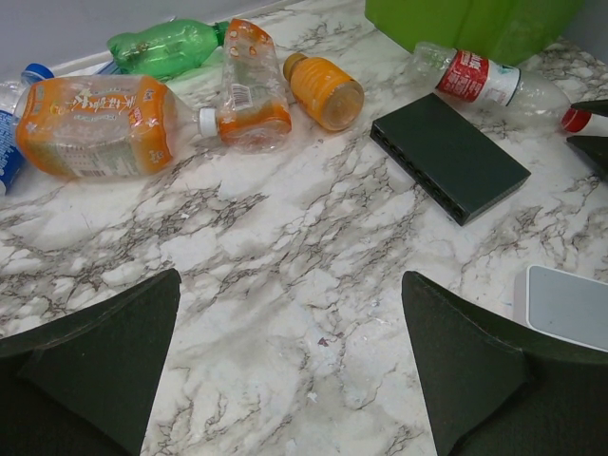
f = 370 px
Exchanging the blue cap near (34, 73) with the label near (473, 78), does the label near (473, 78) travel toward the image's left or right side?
left
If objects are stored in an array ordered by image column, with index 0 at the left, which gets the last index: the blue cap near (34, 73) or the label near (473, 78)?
the label
